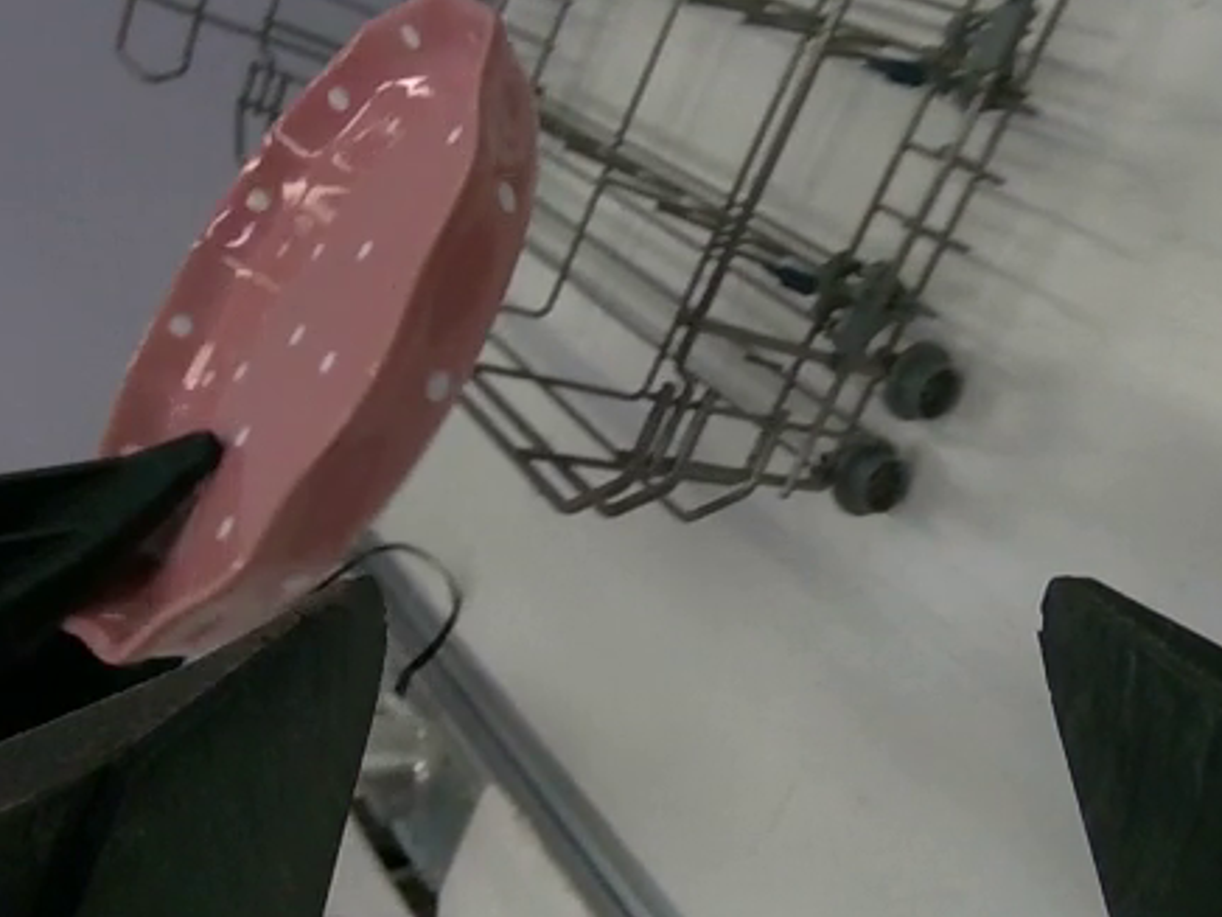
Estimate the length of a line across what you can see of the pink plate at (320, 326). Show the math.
Real span: about 17.4 cm
Opposite edges: (137, 658), (494, 15)
Apparent span = sqrt((494 - 137)^2 + (658 - 15)^2) = 735 px
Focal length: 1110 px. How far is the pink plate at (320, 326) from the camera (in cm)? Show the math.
Depth = focal length * real span / apparent span = 1110 * 17.4 / 735 = 26.3 cm
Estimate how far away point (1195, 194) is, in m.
0.414
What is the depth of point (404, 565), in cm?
75.2
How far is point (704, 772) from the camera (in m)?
0.533
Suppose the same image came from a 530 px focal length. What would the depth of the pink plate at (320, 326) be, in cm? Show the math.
Depth = focal length * real span / apparent span = 530 * 17.4 / 735 = 12.5 cm
